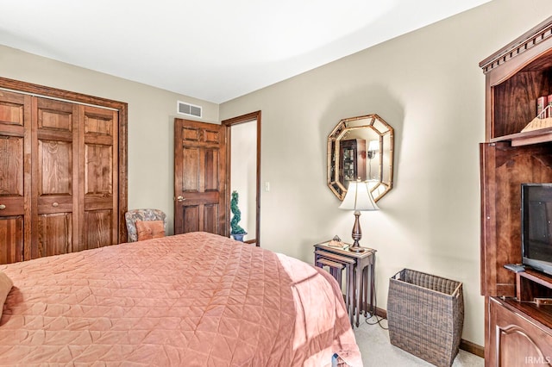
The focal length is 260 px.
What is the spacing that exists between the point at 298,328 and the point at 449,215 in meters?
1.59

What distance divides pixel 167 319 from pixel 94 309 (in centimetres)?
35

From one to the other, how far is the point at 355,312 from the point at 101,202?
3209mm

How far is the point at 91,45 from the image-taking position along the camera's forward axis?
2.64 meters

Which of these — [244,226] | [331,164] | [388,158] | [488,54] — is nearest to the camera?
[488,54]

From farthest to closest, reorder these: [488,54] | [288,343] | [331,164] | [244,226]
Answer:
[244,226]
[331,164]
[488,54]
[288,343]

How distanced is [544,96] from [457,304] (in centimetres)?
142

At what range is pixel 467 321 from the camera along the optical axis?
202 cm

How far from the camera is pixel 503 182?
151 cm

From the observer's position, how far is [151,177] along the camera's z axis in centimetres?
375

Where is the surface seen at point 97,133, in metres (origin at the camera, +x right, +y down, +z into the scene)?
(-2.22, -0.63, 3.29)

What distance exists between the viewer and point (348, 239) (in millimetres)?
2773

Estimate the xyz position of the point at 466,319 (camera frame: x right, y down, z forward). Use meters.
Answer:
(1.46, 1.04, 2.02)

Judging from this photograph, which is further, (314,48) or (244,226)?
(244,226)

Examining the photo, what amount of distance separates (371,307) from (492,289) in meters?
1.24

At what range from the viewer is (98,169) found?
10.8 feet

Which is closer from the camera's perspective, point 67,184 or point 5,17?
point 5,17

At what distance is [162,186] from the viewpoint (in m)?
3.86

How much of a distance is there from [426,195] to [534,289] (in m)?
0.93

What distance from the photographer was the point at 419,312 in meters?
1.94

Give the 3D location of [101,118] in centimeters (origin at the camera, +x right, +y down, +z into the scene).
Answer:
(-219, -82, 331)

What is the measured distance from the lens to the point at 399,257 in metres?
2.39

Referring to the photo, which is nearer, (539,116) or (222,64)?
(539,116)
